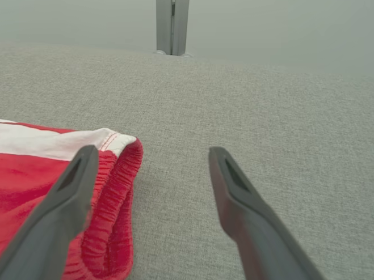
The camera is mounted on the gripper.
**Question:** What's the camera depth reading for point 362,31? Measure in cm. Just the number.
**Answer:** 64

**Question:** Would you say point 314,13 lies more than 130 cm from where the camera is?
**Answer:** No.

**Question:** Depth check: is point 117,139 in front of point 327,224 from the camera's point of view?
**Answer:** Yes.

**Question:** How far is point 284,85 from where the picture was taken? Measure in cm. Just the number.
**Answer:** 36

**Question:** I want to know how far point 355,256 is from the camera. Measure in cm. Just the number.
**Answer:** 20

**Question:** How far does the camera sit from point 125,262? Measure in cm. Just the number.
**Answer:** 17

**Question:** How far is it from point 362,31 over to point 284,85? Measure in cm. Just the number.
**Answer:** 41

